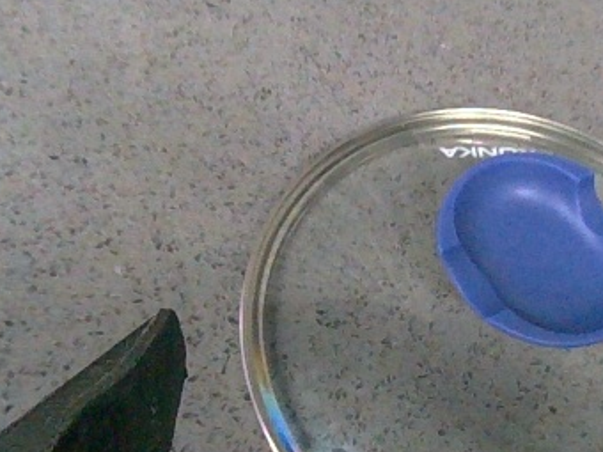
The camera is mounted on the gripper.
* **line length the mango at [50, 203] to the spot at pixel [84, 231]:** can't see any mango
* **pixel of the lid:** [495, 350]
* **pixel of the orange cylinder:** no orange cylinder in view
